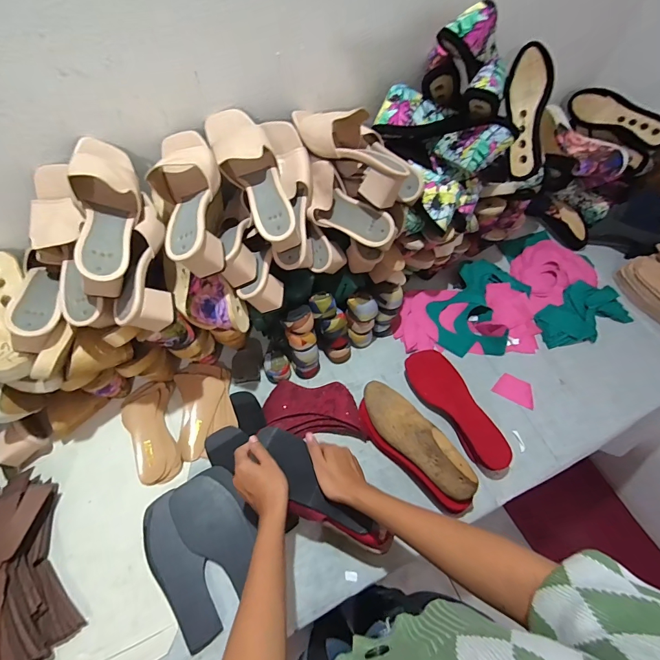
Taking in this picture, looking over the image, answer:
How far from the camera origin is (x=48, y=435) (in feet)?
2.08

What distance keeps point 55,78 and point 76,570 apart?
0.69m

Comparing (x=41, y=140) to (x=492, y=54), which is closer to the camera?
(x=41, y=140)

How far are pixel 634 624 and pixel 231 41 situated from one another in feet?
2.40

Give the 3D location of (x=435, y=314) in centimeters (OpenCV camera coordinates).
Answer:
(23.4, -3.5, 80.7)

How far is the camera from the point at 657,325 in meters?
0.80

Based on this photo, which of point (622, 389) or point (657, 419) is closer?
point (622, 389)

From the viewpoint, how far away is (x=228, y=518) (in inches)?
23.23

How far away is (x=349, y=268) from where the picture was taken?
685 mm

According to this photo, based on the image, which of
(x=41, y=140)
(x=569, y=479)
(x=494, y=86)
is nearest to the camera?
(x=41, y=140)

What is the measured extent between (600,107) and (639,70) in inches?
9.94

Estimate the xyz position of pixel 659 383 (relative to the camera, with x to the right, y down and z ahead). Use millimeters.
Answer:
(678, 110, 751)

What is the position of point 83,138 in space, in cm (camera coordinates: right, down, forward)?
(-34.3, -26.6, 50.7)

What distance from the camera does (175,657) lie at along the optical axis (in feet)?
1.65

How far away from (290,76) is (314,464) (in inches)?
23.53

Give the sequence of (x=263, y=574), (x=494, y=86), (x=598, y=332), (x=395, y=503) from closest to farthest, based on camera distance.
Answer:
1. (x=263, y=574)
2. (x=395, y=503)
3. (x=494, y=86)
4. (x=598, y=332)

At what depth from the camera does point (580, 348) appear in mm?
791

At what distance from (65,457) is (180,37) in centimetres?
68.1

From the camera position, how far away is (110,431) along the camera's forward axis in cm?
64.9

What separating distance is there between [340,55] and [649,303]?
0.82 metres

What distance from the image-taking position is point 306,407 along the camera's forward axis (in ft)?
2.22

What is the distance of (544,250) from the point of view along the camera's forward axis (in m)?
0.89
